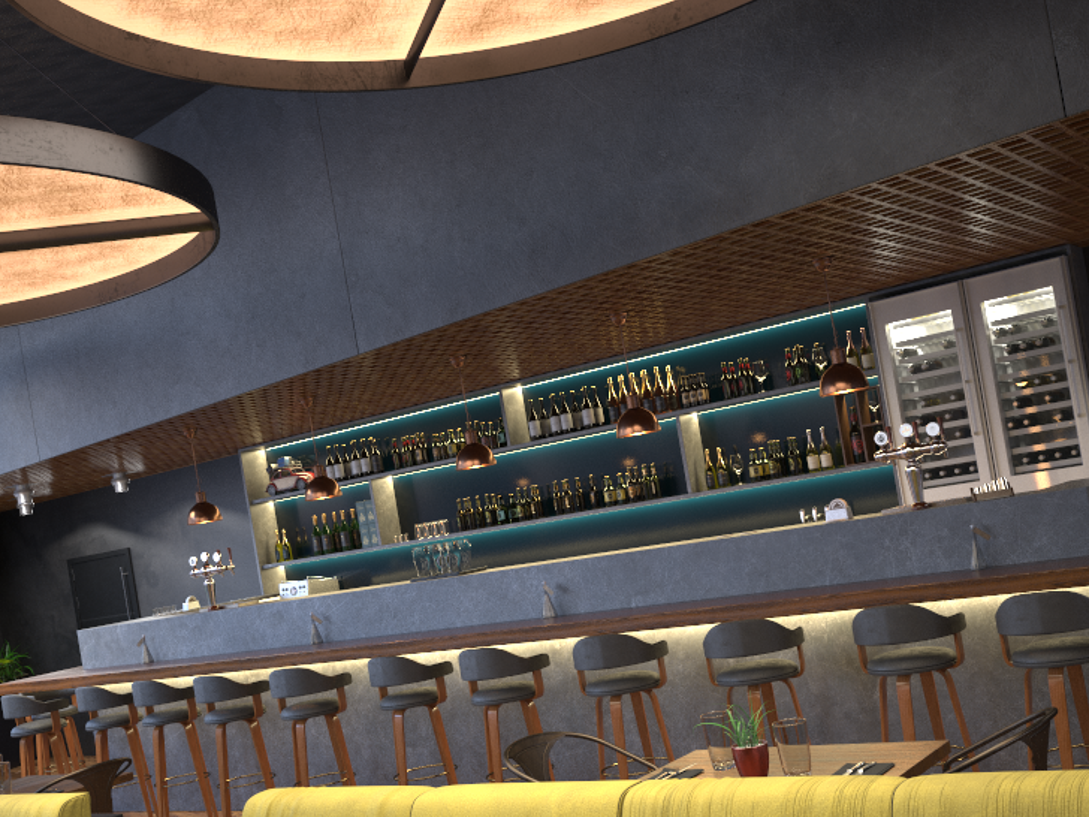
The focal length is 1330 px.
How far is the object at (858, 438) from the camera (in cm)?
850.9
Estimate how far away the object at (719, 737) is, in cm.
429.3
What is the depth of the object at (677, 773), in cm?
429.3
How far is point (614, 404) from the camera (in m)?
9.455
